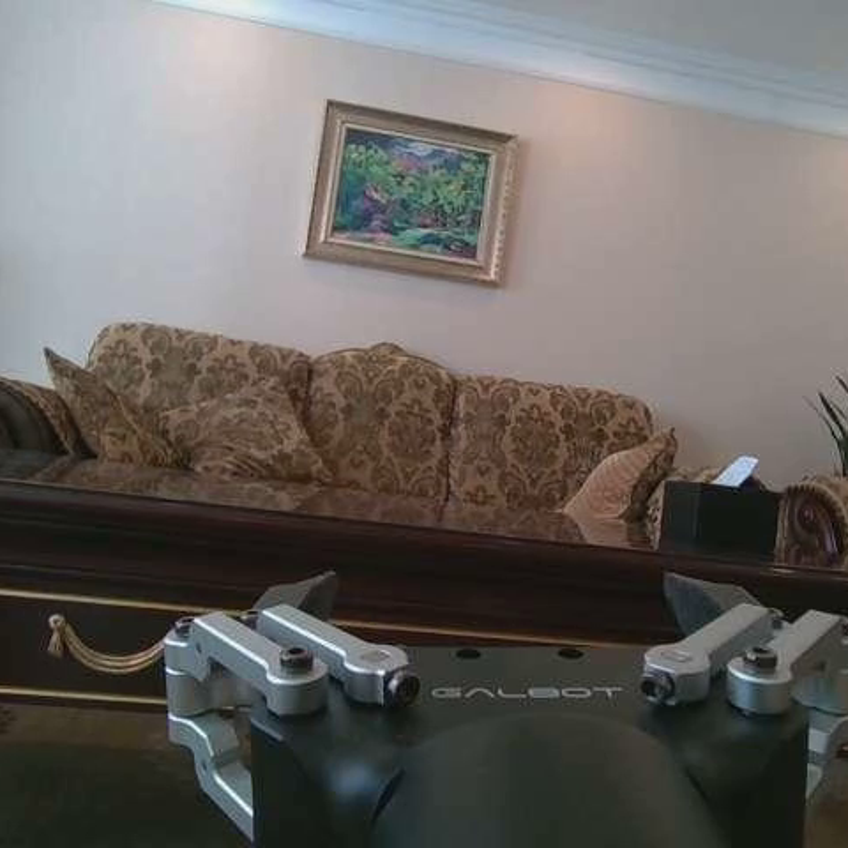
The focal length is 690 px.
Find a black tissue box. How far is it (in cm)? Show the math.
Pixel: (702, 516)
Edges: (663, 513), (776, 520)
Apparent span = √((776 - 663)² + (520 - 513)²) = 113 px
Real span ≈ 15.2 cm
Distance = focal length × real span / apparent span = 690 × 15.2 / 113 = 92.8 cm
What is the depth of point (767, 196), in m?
3.036
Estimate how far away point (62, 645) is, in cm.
64.5
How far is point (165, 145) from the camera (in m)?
2.681
